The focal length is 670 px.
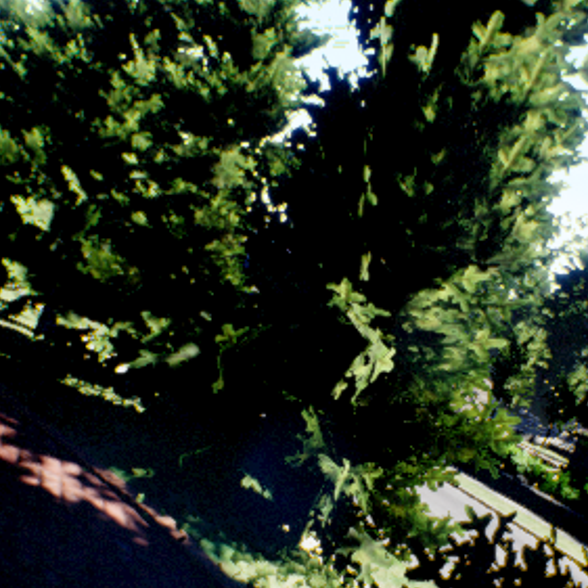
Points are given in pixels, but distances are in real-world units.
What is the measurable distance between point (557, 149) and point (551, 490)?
798 inches

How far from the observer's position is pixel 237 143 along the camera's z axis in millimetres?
12913

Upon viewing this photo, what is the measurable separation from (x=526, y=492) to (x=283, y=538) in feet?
62.5

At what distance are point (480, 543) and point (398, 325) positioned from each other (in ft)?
8.90

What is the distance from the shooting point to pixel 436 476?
21.7 feet

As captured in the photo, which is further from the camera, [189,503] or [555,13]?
[555,13]

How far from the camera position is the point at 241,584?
6009 millimetres

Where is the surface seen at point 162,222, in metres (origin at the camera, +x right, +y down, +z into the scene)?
(-2.29, -1.16, 12.86)

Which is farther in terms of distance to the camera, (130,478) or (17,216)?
(17,216)

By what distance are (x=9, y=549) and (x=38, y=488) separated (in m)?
1.11

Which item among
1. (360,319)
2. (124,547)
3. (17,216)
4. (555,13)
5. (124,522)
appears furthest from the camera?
(17,216)

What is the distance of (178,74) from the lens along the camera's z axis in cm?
1219

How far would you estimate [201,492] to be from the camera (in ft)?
24.5

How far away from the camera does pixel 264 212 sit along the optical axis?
918 cm

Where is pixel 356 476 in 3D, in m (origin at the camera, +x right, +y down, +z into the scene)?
(0.67, 1.95, 6.85)

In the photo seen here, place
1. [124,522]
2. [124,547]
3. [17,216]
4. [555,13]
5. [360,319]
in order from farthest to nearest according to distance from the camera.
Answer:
[17,216]
[555,13]
[360,319]
[124,522]
[124,547]

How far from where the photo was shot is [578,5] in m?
8.02

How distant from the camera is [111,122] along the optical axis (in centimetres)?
1597

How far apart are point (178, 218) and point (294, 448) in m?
6.26

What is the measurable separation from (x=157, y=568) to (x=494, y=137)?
5626mm

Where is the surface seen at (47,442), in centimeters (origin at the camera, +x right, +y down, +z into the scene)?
(-256, 162, 725)

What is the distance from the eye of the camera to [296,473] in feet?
24.2

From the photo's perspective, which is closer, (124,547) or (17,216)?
(124,547)
